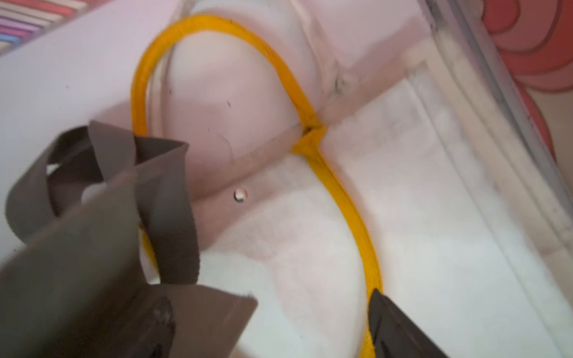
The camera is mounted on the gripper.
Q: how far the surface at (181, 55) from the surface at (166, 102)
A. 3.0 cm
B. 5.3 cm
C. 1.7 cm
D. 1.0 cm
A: B. 5.3 cm
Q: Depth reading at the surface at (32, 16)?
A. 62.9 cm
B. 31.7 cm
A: B. 31.7 cm
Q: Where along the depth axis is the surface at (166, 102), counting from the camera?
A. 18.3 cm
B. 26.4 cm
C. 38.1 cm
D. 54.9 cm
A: B. 26.4 cm
